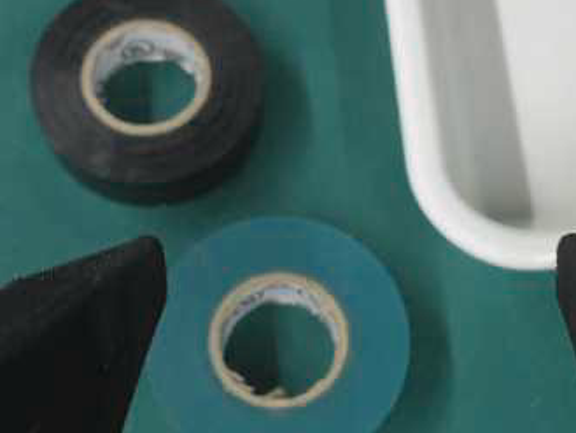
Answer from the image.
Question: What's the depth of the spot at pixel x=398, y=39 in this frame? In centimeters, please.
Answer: 30.9

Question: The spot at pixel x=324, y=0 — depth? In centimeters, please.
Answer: 35.9

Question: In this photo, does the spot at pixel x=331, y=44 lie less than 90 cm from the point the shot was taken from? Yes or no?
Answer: yes

